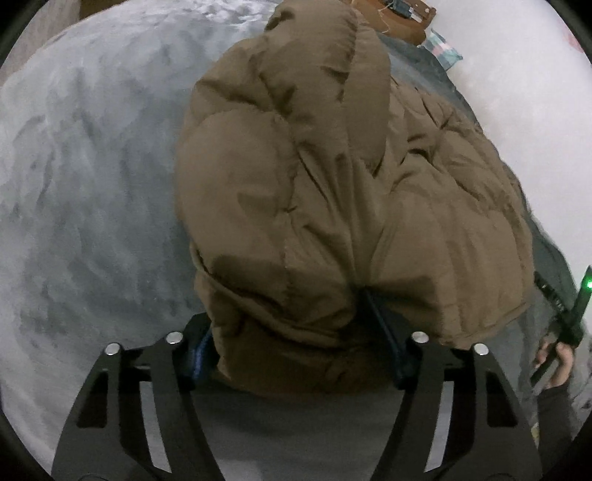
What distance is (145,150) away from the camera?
13.3cm

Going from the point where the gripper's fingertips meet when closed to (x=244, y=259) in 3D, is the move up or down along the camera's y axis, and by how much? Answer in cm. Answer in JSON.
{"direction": "up", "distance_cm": 2.7}

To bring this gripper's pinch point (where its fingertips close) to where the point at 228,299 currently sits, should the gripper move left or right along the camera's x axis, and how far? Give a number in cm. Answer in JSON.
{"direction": "left", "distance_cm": 2.5}

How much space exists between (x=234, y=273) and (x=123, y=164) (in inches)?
5.14

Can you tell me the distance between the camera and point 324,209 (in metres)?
0.09

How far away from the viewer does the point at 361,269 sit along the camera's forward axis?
0.10 m

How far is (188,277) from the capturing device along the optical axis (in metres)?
0.12

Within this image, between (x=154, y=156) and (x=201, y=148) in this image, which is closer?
(x=201, y=148)

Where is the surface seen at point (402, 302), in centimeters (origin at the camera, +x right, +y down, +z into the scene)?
(4.9, 3.1, 9.6)

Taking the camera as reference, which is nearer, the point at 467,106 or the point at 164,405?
the point at 164,405

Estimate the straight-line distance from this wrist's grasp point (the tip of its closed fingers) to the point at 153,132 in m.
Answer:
0.17

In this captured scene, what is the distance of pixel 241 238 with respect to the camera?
0.08 metres

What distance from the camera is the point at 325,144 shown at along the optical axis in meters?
0.09

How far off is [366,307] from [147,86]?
266mm

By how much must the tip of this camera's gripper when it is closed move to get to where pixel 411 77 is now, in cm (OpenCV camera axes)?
(43.0, -63.7, 48.5)

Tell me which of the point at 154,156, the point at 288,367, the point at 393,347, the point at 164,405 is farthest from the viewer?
the point at 154,156

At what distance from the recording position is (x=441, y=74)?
958 mm

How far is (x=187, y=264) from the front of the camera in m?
0.12

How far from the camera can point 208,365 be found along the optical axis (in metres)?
0.07

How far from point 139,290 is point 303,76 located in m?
0.13

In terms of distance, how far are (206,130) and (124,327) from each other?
109 millimetres

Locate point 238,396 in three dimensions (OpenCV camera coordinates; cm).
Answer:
(-3.2, 8.6, 9.8)

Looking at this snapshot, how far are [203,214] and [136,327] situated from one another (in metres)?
0.08

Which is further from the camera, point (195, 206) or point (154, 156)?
point (154, 156)

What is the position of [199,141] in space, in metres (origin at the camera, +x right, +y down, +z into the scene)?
(-0.042, -0.041, 0.085)

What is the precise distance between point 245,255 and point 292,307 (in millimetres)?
29

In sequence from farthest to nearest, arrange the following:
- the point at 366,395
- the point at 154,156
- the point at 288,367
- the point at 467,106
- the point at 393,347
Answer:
the point at 467,106 > the point at 154,156 > the point at 366,395 > the point at 288,367 > the point at 393,347
